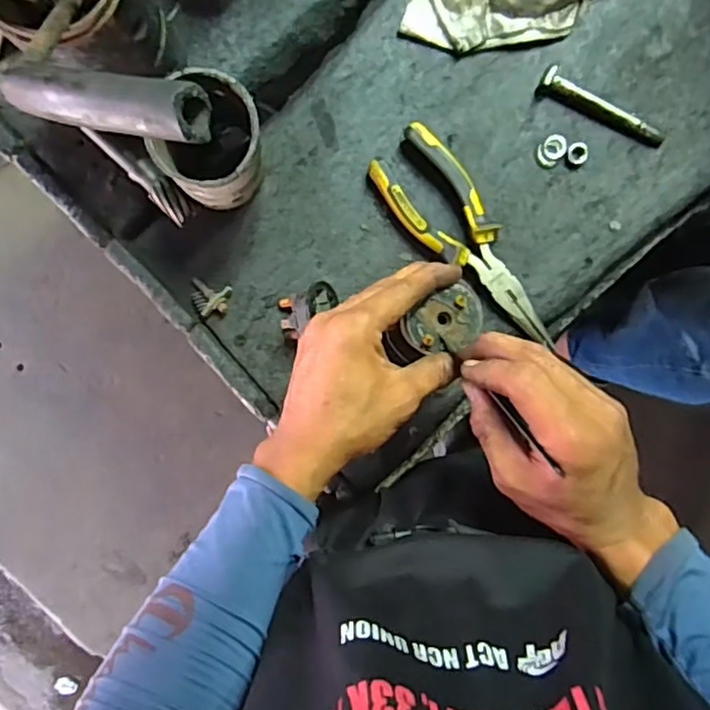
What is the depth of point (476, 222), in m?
0.458
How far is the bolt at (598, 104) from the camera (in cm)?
45.6
